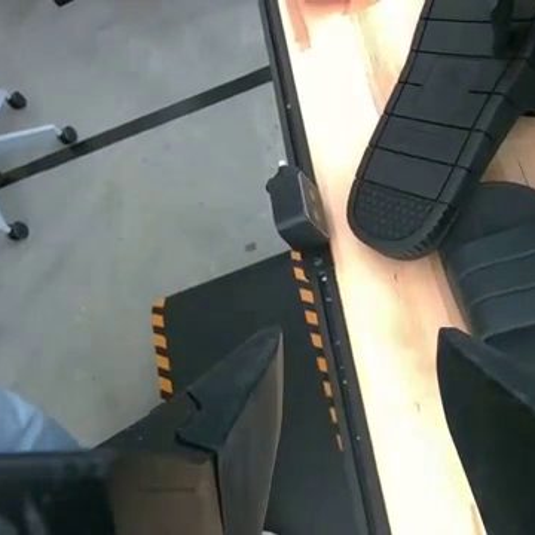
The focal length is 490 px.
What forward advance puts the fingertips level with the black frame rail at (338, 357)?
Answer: roughly 206 millimetres
